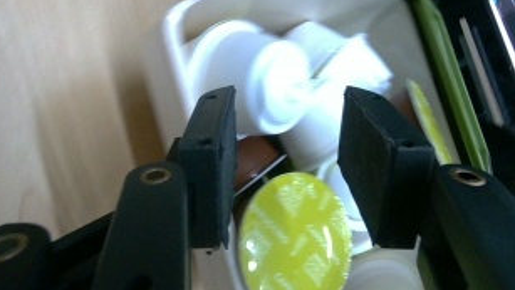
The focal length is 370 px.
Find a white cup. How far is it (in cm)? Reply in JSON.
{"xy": [244, 59], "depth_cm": 14.0}
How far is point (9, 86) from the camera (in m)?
0.14
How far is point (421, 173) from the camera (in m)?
0.07
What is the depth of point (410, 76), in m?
0.22
